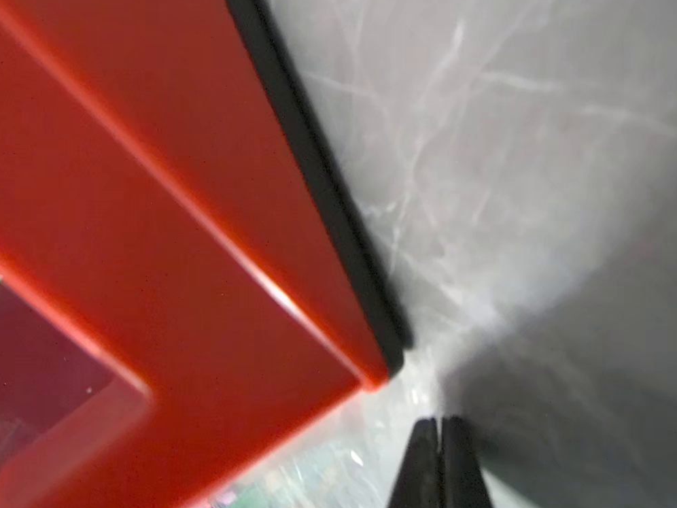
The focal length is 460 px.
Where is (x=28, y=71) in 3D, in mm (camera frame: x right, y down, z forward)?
(-44, -26, 75)

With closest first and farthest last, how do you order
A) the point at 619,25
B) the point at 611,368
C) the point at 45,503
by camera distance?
the point at 619,25
the point at 611,368
the point at 45,503

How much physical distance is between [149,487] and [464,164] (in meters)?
0.067

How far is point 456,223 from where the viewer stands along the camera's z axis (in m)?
0.070

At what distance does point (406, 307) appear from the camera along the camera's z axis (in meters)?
0.095

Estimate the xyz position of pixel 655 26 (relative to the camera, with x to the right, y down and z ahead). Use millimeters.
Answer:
(29, -20, 35)

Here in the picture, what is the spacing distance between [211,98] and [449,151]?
1.73 inches

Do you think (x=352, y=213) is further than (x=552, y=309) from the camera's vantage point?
Yes

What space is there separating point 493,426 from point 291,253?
4.8cm

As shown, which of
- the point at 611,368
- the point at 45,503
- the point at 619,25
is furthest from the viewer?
the point at 45,503

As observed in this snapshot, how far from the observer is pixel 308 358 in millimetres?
90

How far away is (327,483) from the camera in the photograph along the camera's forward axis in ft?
0.678

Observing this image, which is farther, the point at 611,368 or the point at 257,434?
the point at 257,434

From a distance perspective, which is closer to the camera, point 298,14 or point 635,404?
point 635,404

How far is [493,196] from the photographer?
61 mm

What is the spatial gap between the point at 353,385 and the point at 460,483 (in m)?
0.026

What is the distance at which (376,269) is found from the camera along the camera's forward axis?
0.320ft

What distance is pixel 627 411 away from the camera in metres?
0.058

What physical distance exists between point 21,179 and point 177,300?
1.06 inches

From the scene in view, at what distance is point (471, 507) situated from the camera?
0.070 metres

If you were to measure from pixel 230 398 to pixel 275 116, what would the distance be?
4.8 centimetres

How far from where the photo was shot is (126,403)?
0.296 ft

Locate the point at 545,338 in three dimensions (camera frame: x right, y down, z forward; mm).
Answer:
(31, 12, 65)
